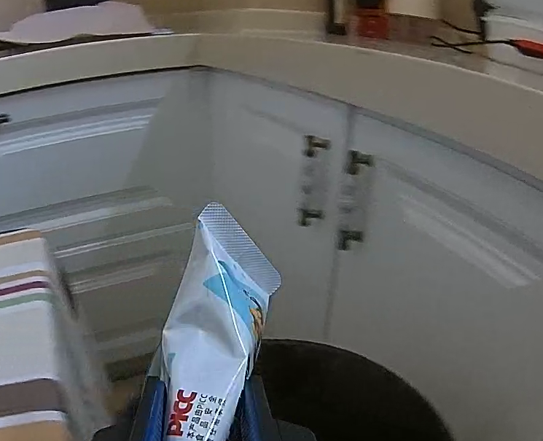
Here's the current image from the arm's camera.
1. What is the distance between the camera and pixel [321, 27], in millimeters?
It's roughly 935 millimeters from the lens.
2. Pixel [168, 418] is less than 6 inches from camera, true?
yes
